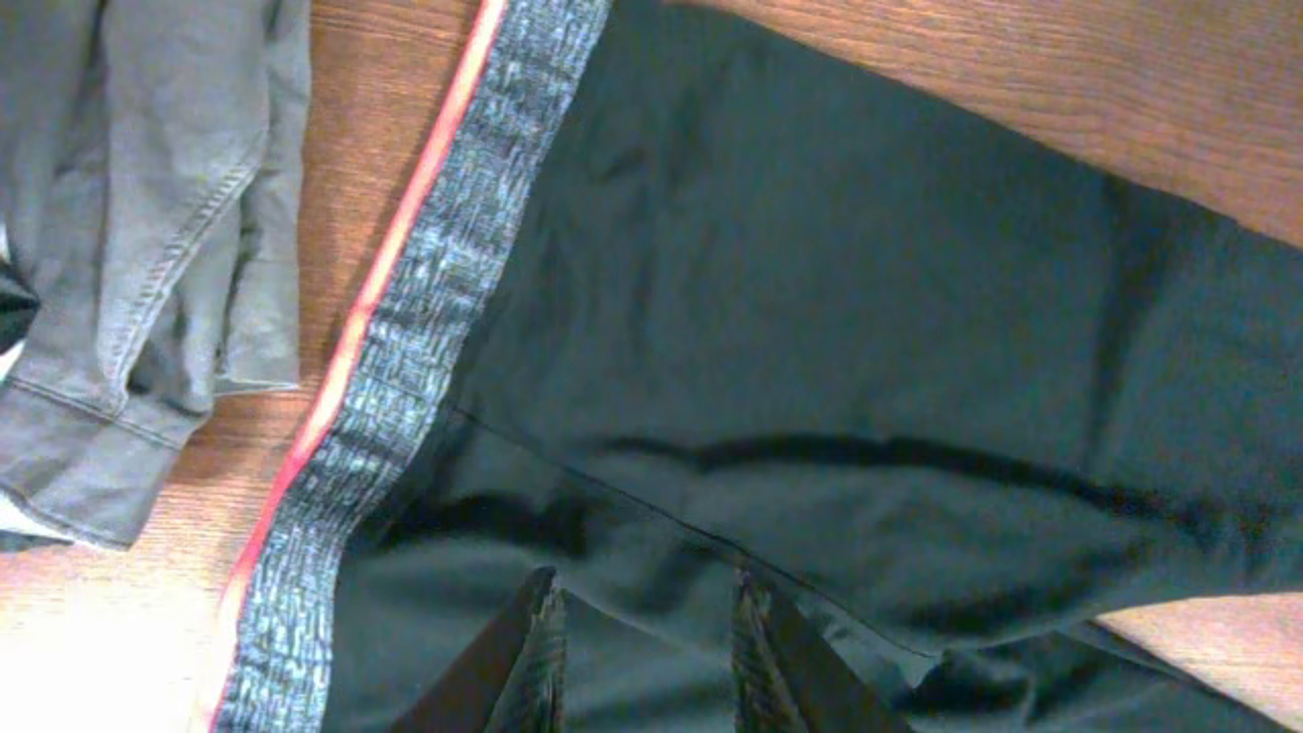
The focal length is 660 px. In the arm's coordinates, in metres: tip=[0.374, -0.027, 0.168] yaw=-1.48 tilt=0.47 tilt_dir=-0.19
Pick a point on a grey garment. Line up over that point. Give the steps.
Grey garment: at (143, 245)
Where the gripper would land: (589, 445)
Offset right in the image ≈ -0.141 m
Offset up in the image ≈ 0.069 m
Image right, in the arm's axes = (cos(yaw), sin(yaw)) = (cos(-1.48), sin(-1.48)) = (0.091, -0.996)
Image up, in the arm's axes = (-sin(yaw), cos(yaw)) = (0.996, 0.091)
Move = offset right * image right + offset up * image up = -0.141 * (0.091, -0.996) + 0.069 * (0.996, 0.091) = (0.056, 0.147) m
Goal = tip + move = (0.374, -0.027) + (0.056, 0.147) = (0.430, 0.120) m
Distance to move = sqrt(0.056^2 + 0.147^2) = 0.157 m
Lined up before the move (within 0.02 m)? 0.157 >= 0.02, so no
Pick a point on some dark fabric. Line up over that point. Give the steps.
Dark fabric: at (856, 306)
Where the gripper would land: (589, 445)
Offset right in the image ≈ 0.115 m
Offset up in the image ≈ 0.061 m
Image right, in the arm's axes = (cos(yaw), sin(yaw)) = (cos(-1.48), sin(-1.48)) = (0.091, -0.996)
Image up, in the arm's axes = (-sin(yaw), cos(yaw)) = (0.996, 0.091)
Move = offset right * image right + offset up * image up = 0.115 * (0.091, -0.996) + 0.061 * (0.996, 0.091) = (0.071, -0.109) m
Goal = tip + move = (0.374, -0.027) + (0.071, -0.109) = (0.445, -0.136) m
Distance to move = sqrt(0.071^2 + (-0.109)^2) = 0.130 m
Lined up before the move (within 0.02 m)? 0.130 >= 0.02, so no
